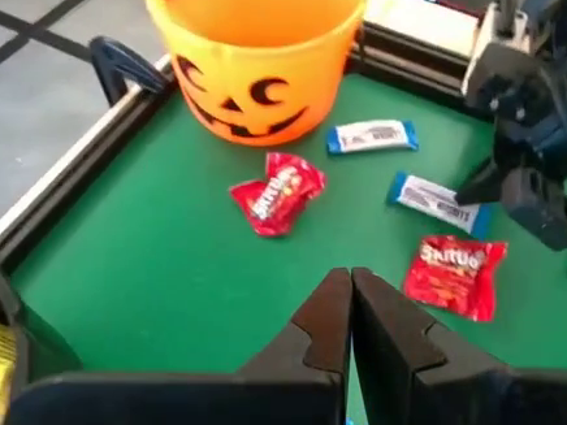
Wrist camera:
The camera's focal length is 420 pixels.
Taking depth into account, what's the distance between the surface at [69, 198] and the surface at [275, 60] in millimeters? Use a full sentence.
The 3D distance between the surface at [69, 198] and the surface at [275, 60] comes to 218 millimeters.
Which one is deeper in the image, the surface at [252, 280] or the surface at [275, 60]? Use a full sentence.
Of the pair the surface at [275, 60] and the surface at [252, 280], the one farther out is the surface at [252, 280].
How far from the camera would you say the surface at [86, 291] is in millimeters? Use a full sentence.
Along the camera's viewing axis, the surface at [86, 291] is 346 millimeters out.
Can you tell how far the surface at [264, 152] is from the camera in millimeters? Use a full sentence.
The surface at [264, 152] sits 418 millimeters from the camera.
